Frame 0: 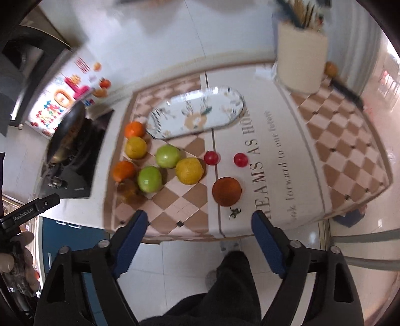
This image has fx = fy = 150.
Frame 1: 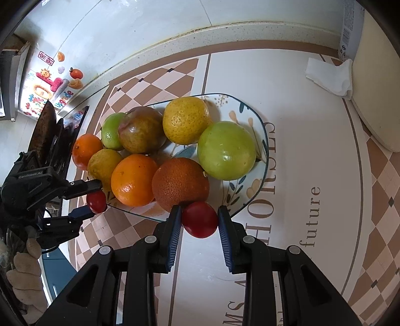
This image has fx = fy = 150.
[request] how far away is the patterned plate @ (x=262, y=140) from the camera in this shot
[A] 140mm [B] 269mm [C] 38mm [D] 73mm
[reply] A
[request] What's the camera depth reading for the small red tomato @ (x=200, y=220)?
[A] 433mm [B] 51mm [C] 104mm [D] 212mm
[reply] C
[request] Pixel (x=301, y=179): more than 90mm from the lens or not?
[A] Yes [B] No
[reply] A
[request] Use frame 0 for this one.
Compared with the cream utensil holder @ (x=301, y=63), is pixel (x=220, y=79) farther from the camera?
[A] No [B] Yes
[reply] B
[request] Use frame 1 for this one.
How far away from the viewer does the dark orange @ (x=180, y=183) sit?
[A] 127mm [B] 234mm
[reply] A
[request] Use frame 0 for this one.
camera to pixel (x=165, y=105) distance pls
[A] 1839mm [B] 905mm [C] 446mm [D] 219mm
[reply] C
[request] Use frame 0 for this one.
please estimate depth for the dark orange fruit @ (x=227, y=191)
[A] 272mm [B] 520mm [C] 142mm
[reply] A
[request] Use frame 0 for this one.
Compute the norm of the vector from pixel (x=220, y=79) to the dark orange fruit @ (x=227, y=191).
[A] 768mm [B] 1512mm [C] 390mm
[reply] C
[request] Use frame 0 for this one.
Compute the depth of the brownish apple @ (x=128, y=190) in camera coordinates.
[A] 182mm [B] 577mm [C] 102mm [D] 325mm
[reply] D
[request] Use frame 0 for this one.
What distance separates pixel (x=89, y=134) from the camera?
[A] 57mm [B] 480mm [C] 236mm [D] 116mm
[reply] B
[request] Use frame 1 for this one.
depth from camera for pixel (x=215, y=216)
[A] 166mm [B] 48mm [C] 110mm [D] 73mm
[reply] C
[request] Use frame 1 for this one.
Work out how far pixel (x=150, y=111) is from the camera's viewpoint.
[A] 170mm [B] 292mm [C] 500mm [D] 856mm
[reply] A
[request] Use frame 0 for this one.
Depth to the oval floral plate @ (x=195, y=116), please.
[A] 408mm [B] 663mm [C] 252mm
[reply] A
